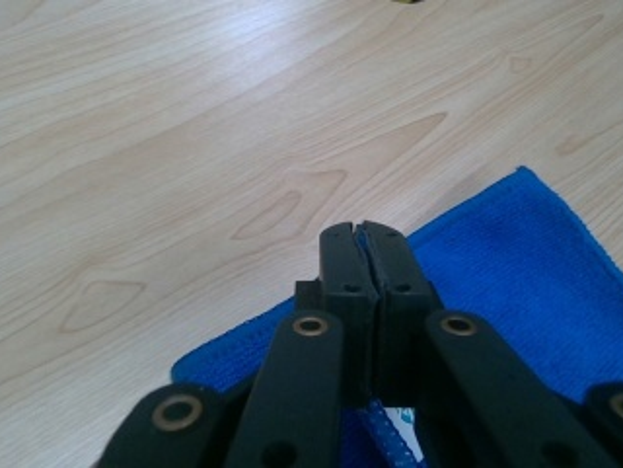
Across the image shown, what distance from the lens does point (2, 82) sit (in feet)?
0.641

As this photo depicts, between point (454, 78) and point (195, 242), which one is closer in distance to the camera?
point (195, 242)

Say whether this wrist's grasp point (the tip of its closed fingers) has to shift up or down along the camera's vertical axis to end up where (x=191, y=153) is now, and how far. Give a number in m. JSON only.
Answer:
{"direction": "up", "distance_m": 0.044}

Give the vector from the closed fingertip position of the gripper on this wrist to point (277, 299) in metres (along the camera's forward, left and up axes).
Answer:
(0.049, 0.023, -0.018)

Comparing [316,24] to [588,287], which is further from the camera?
[316,24]

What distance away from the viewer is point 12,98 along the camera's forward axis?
0.629ft

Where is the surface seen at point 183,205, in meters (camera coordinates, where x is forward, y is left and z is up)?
(0.177, 0.053, 0.012)

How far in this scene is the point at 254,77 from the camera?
21.9 centimetres

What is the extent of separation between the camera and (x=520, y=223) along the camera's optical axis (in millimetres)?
176

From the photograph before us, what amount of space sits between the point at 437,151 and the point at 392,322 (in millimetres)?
151

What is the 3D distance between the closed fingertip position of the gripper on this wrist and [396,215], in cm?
8.2

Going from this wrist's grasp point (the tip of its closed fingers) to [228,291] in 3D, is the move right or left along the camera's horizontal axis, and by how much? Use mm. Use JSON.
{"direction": "left", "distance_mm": 42}

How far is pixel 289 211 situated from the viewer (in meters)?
0.182

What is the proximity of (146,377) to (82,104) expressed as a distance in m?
0.131

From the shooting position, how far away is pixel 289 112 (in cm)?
21.0

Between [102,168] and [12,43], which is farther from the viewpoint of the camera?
[12,43]

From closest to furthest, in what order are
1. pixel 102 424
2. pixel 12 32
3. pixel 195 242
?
pixel 102 424, pixel 195 242, pixel 12 32

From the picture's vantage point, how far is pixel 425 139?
0.214 m

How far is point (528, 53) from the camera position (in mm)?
261

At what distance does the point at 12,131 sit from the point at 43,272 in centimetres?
7.2

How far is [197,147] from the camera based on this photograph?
192 mm

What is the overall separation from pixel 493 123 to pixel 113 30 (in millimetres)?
208

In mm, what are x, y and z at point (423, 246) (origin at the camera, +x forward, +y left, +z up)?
(172, -46, -5)

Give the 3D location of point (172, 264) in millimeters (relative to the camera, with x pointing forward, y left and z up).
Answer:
(164, 54, -12)

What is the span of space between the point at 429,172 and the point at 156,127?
13.0 cm

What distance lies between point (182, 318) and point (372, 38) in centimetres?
19.2

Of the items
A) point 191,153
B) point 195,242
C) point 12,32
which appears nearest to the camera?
point 195,242
